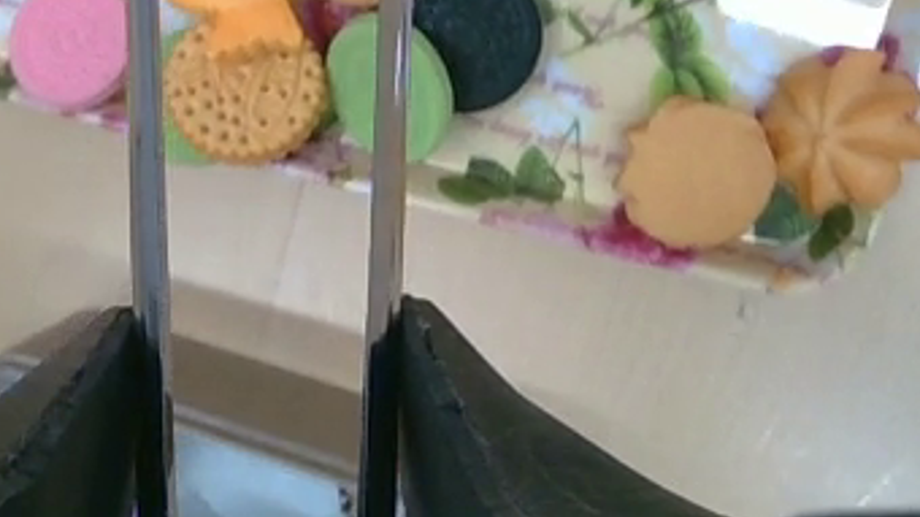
Q1. If this photo were rotated 90 degrees counterclockwise, would the round orange cookie at [696, 182] end up above or below the orange flower-shaped cookie at [840, 125]?
A1. Below.

Q2. Which side of the orange flower-shaped cookie at [840, 125] needs a block so the round orange cookie at [696, 182] can't slide sideways into it, right or left, from the camera's view?
A2. Left.

